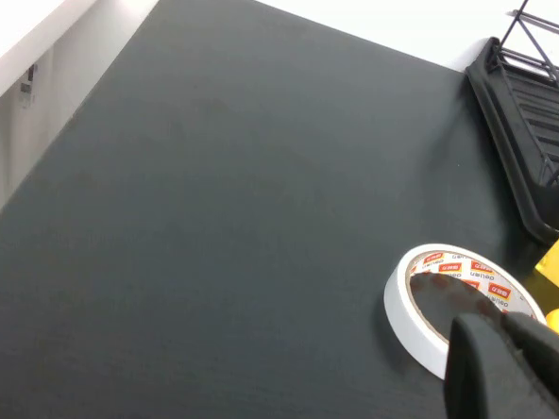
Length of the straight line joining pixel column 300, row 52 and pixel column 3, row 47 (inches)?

~10.5 inches

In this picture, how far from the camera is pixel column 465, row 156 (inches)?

~19.8 inches

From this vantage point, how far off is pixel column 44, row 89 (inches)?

~27.9 inches

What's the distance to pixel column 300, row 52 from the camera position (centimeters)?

~56.6 centimeters

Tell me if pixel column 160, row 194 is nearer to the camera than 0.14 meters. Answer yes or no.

no

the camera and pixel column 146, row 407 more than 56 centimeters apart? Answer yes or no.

no

